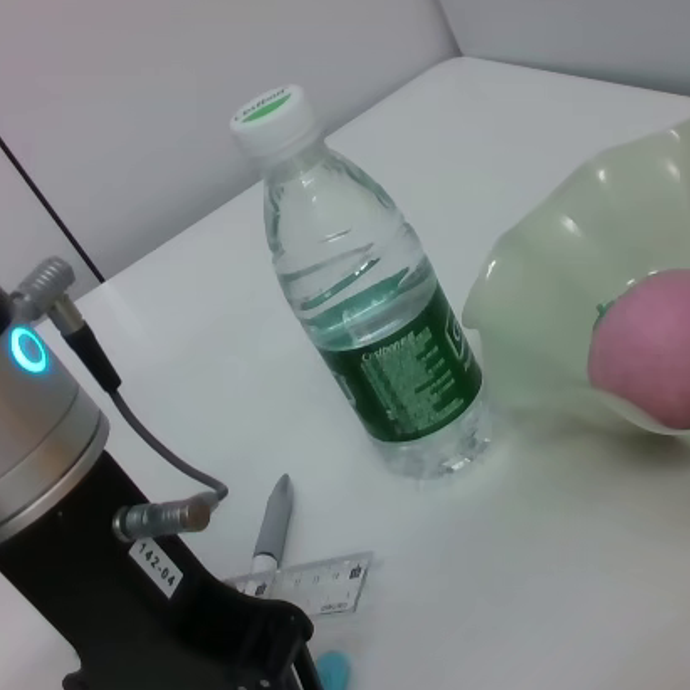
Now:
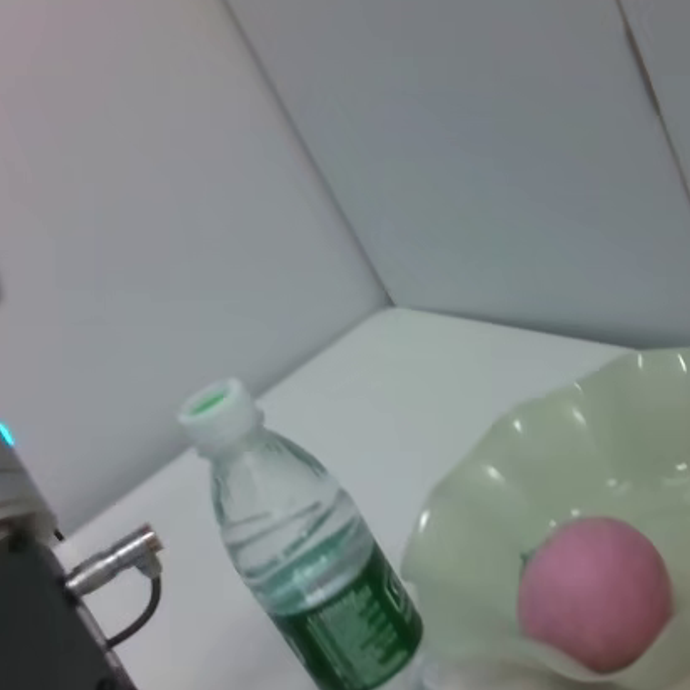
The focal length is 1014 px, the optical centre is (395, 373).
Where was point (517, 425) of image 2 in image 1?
[601, 174]
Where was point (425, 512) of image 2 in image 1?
[493, 260]
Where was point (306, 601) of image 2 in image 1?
[362, 339]
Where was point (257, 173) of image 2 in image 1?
out of view
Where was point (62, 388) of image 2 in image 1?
[106, 122]
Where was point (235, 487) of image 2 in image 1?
[291, 210]
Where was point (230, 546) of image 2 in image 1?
[283, 276]
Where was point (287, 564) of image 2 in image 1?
[344, 299]
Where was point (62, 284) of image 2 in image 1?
[105, 3]
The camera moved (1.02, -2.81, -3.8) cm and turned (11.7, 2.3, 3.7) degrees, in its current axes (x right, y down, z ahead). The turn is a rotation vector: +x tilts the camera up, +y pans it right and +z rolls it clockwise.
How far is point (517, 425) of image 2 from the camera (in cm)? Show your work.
In image 1: (601, 174)
Lens distortion: small
With the camera's turn undone = (601, 174) rotated by (-11.7, -2.3, -3.7) degrees = (549, 373)
Disparity in y = 373 - 425 = -52 px
Pixels from centre = 373 - 373 = 0 px
Depth = (focal length × move down - pixels from centre × move ahead) / disparity = (1014 × (-2.81) - 0 × (-3.8)) / (-52) = (-2849.34 - 0) / (-52) = -2849.34 / (-52) = 54.8 cm
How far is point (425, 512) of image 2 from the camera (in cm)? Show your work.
In image 1: (493, 260)
Lens distortion: small
With the camera's turn undone = (493, 260) rotated by (-11.7, -2.3, -3.7) degrees = (451, 463)
Disparity in y = 463 - 512 = -49 px
Pixels from centre = 463 - 373 = 90 px
Depth = (focal length × move down - pixels from centre × move ahead) / disparity = (1014 × (-2.81) - 90 × (-3.8)) / (-49) = (-2849.34 - (-342)) / (-49) = -2507.34 / (-49) = 51.2 cm
